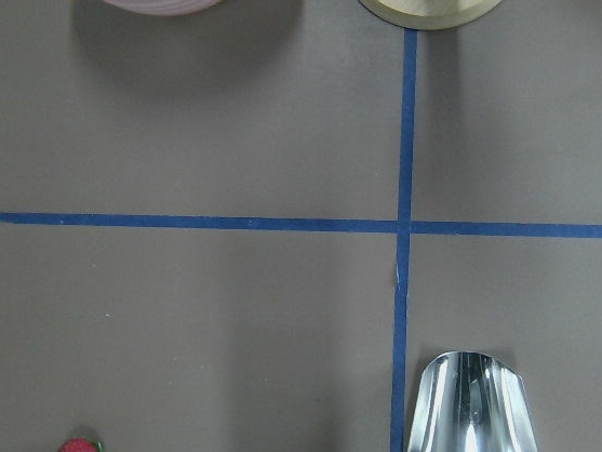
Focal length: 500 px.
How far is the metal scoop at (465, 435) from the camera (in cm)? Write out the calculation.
Physical span ≈ 8.6 cm
Opposite edges: (411, 435), (533, 435)
Apparent span = 533 − 411 = 122 px
Depth = focal length × physical span / apparent span = 500 × 8.6 / 122 = 35.2 cm
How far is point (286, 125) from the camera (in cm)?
40.6
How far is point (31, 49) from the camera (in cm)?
43.7
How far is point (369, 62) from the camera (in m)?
0.401
